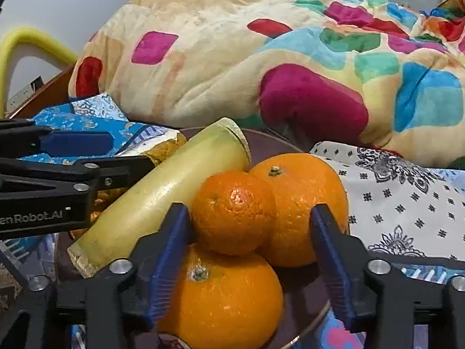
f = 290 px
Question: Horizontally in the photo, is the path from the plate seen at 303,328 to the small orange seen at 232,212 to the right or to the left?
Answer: left

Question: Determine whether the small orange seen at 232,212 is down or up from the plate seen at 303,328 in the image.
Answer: up

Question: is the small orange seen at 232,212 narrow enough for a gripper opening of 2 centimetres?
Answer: no

